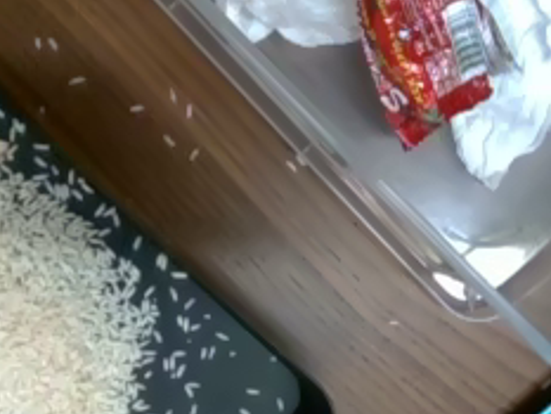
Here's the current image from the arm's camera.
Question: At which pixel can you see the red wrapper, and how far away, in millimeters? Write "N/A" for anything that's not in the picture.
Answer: [403, 3], 321 mm

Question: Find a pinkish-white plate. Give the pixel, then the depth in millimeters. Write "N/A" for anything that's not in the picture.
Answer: N/A

